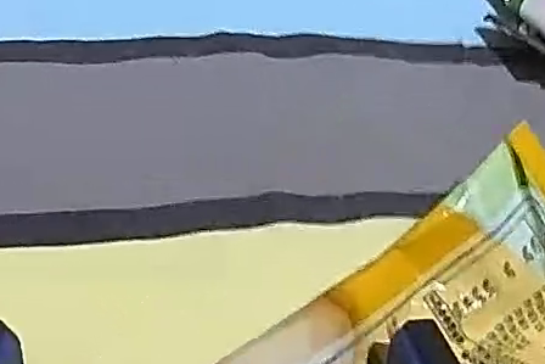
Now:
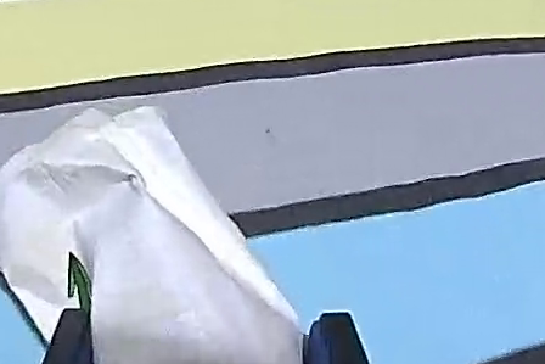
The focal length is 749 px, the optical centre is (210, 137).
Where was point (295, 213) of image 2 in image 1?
out of view
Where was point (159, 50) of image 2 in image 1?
out of view
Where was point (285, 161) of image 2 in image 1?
out of view
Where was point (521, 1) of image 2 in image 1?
out of view
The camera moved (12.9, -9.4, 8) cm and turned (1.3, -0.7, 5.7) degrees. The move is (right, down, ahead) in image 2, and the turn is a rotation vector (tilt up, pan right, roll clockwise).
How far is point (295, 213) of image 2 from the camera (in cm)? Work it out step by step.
Match in image 1: out of view, so can't triangulate
Depth ≈ 17.8 cm
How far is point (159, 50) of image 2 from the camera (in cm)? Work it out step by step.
Match in image 1: out of view, so can't triangulate
Depth ≈ 21.6 cm
